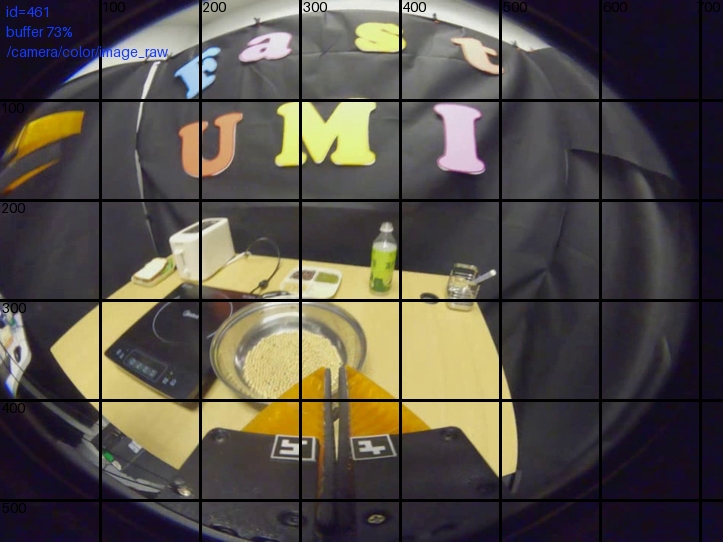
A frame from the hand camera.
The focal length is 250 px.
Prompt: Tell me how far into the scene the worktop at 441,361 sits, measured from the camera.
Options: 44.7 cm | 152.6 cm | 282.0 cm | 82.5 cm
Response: 44.7 cm

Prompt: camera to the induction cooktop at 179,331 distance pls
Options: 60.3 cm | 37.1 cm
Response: 37.1 cm

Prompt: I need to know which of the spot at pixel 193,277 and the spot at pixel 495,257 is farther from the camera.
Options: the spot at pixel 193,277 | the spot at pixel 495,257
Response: the spot at pixel 495,257

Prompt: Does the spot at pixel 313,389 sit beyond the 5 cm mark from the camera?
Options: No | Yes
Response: Yes

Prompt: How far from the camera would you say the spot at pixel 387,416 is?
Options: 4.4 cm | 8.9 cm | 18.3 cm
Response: 8.9 cm

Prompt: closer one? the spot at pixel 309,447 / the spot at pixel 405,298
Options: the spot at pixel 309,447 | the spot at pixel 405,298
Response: the spot at pixel 309,447

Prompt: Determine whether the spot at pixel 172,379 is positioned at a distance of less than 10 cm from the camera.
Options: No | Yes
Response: No

